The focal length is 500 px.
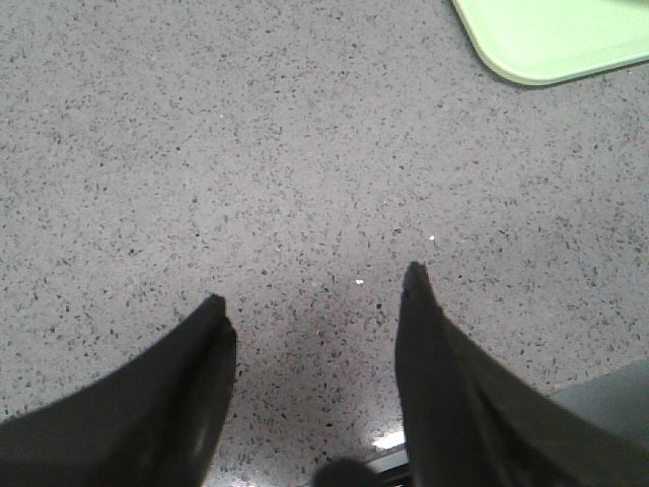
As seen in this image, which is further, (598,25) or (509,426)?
(598,25)

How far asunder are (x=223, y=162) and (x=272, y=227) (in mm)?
47

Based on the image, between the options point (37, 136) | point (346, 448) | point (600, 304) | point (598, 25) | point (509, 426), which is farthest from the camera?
point (598, 25)

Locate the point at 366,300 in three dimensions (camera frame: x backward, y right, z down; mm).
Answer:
(-248, 21, 40)

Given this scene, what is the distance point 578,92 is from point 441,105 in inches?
3.25

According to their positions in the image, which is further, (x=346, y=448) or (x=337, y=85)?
(x=337, y=85)

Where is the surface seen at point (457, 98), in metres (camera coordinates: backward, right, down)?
(-0.292, 0.078, -0.071)

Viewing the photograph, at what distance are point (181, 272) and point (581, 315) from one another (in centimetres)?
20.0

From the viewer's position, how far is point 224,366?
0.351 feet

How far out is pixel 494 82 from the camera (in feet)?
0.975

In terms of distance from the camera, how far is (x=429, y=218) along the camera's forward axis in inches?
10.41

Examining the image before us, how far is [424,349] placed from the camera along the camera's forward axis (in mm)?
108

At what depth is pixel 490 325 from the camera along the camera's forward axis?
0.245m

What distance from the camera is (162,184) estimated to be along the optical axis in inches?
10.54

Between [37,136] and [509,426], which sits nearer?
[509,426]

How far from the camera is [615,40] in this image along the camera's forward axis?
0.309 m

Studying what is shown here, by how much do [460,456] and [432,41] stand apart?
0.273 m

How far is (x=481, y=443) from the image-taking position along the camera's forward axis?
75 mm

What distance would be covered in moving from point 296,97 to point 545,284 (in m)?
0.169

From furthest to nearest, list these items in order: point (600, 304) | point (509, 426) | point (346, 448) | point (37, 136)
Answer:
point (37, 136) > point (600, 304) > point (346, 448) > point (509, 426)

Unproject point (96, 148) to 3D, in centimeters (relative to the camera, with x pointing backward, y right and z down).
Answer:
(-27.4, -12.5, -4.0)

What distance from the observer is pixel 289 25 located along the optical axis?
0.308 metres

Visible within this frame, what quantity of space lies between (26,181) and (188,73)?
4.15 inches
